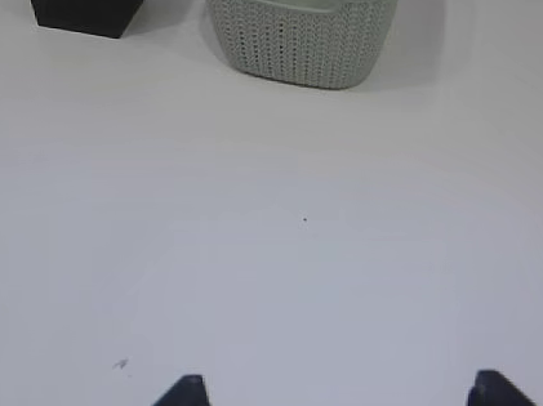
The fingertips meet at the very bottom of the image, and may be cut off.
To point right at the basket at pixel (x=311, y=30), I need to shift 1.0 centimetres left and 3.2 centimetres up.
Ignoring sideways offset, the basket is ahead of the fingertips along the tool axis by 39.6 centimetres.
